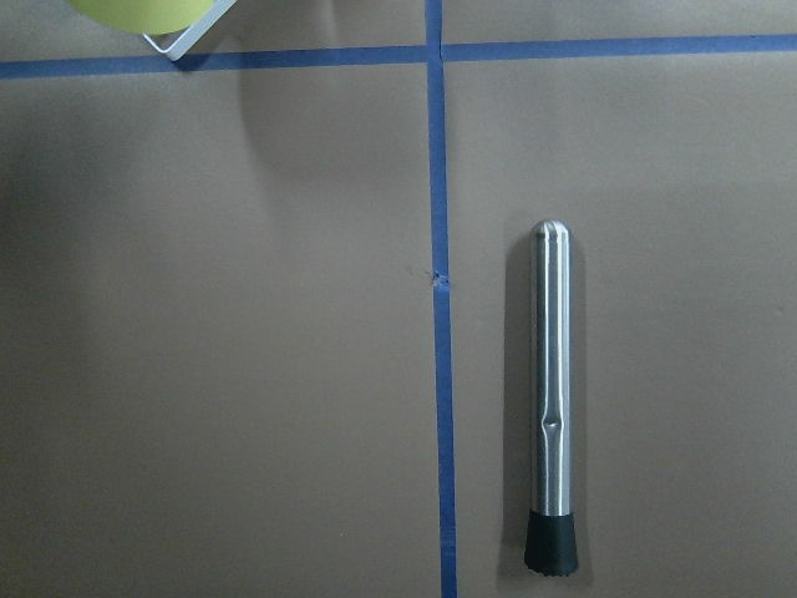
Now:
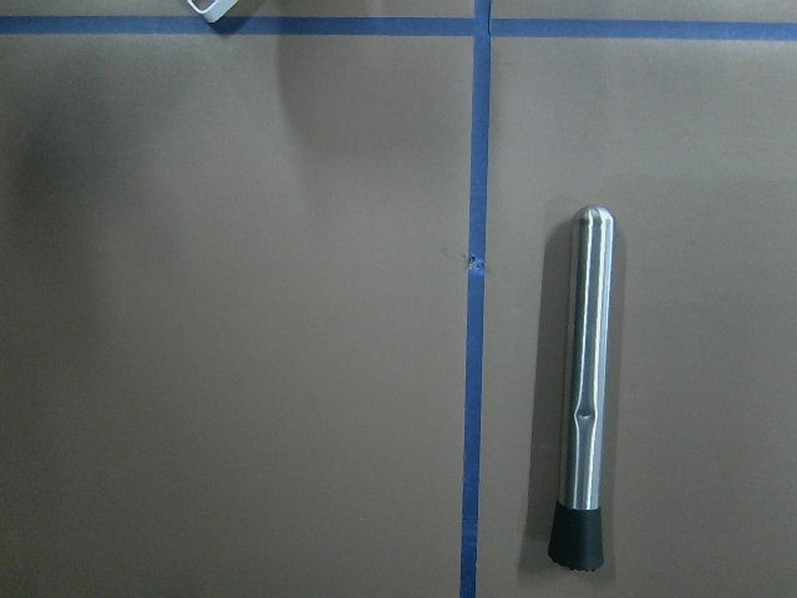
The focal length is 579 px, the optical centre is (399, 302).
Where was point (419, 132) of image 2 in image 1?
[378, 156]
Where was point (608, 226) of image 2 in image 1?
[564, 239]
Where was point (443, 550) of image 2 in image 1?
[422, 561]
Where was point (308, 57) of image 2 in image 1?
[268, 89]
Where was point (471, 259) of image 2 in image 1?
[435, 276]
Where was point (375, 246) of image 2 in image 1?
[341, 267]
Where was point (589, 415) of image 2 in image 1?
[556, 423]
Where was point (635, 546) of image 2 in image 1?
[610, 549]
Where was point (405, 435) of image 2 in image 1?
[379, 449]
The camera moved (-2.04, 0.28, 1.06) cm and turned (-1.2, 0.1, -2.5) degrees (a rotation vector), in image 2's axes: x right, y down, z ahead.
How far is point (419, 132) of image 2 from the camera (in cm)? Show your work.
Same point in image 1: (378, 156)
Lens distortion: small
Corrected for the turn = (378, 156) rotated by (1.2, -0.1, 2.5) degrees = (384, 142)
Disparity in x = 384 - 419 = -35 px
Pixels from centre = 384 - 399 = -15 px
Depth = (focal length * move right - pixels from centre * move ahead) / disparity = (579 * (-2.04) - (-15) * 1.06) / (-35) = (-1181.16 - (-15.9)) / (-35) = -1165.26 / (-35) = 33.3 cm
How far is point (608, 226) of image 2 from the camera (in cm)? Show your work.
Same point in image 1: (564, 239)
Lens distortion: small
Corrected for the turn = (564, 239) rotated by (1.2, -0.1, 2.5) degrees = (566, 234)
Disparity in x = 566 - 608 = -42 px
Pixels from centre = 566 - 399 = 167 px
Depth = (focal length * move right - pixels from centre * move ahead) / disparity = (579 * (-2.04) - 167 * 1.06) / (-42) = (-1181.16 - 177.02) / (-42) = -1358.18 / (-42) = 32.3 cm
